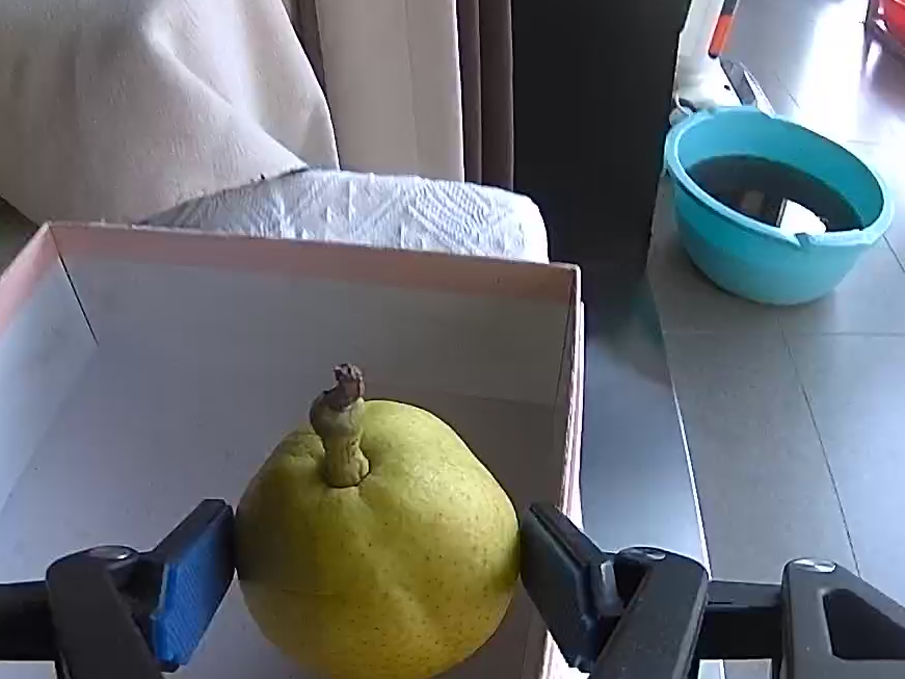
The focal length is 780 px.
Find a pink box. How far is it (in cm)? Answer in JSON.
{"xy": [303, 257], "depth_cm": 25.7}
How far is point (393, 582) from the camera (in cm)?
11.5
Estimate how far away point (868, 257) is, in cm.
116.4
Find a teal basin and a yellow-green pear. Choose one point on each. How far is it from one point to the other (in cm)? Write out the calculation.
Teal basin: pixel (776, 205), depth ≈ 121.3 cm
Yellow-green pear: pixel (378, 548), depth ≈ 11.6 cm
Offset across the image ≈ 74.5 cm
Depth offset = 121.3 − 11.6 = 109.7 cm
Straight-line distance = √(offset across the image² + depth offset²) = √(74.5² + 109.7²) = 132.6 cm
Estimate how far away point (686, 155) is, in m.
1.190
